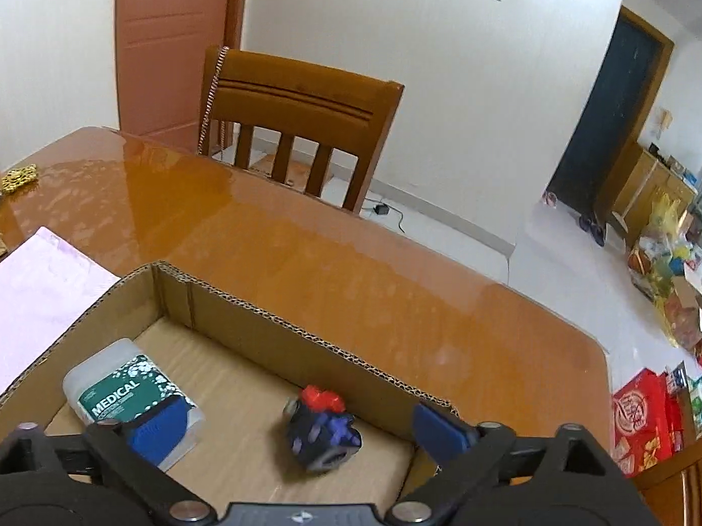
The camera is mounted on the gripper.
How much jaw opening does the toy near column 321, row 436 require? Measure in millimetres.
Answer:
42 millimetres.
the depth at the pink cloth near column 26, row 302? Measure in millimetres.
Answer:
308 millimetres.
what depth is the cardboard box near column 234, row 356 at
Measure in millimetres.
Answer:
297 millimetres.
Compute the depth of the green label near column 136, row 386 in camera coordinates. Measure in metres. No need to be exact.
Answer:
0.22 metres.
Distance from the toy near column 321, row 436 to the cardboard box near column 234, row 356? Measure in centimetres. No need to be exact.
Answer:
11 centimetres.
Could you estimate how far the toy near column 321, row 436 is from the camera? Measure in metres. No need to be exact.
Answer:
0.22 metres.
